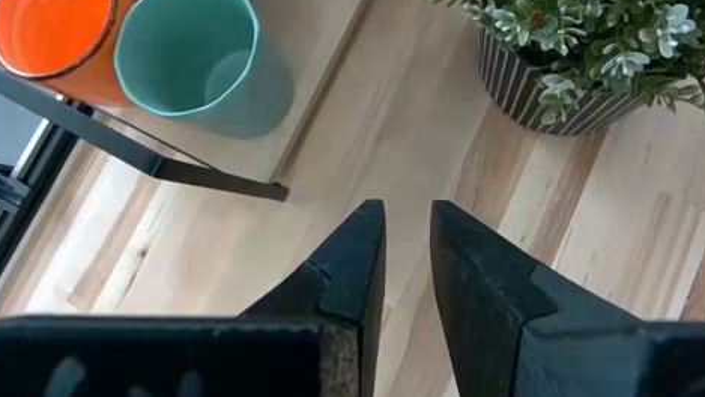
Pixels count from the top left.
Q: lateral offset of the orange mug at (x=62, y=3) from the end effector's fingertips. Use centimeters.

left: 20.7 centimeters

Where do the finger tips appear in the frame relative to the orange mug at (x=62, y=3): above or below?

below

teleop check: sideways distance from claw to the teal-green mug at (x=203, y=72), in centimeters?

left: 13.2 centimeters

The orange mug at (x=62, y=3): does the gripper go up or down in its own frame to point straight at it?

up

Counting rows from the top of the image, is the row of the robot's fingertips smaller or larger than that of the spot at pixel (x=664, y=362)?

smaller

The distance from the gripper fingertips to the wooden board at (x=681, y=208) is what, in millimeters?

320 millimeters

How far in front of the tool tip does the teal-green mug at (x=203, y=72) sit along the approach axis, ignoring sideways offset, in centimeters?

25.5 centimeters

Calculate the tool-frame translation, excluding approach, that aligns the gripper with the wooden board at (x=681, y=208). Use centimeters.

right: 21.3 centimeters, down: 11.0 centimeters

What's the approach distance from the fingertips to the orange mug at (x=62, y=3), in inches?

8.8 inches

